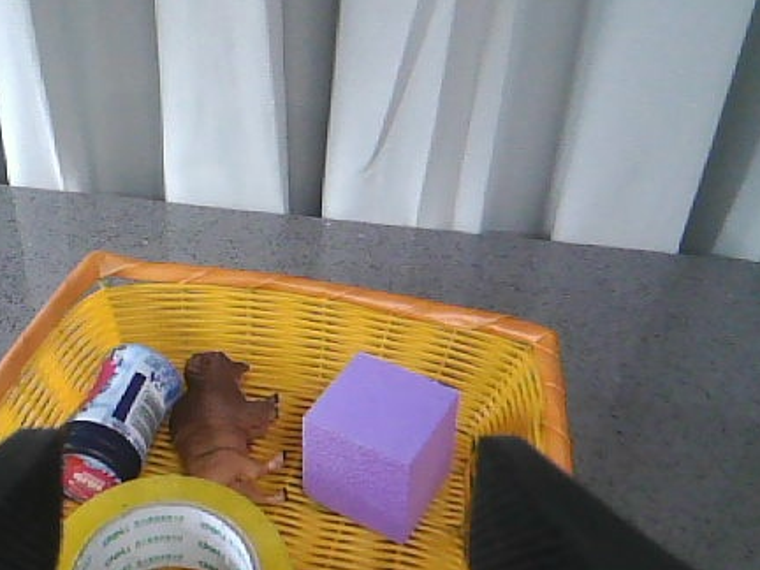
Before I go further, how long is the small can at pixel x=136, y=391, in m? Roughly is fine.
0.09

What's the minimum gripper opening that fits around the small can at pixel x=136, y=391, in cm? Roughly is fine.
4

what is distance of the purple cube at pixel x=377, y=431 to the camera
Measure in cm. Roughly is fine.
43

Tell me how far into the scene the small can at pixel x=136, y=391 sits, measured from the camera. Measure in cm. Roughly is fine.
46

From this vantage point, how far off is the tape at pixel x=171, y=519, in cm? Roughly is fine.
41

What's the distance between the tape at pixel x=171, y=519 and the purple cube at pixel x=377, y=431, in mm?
108

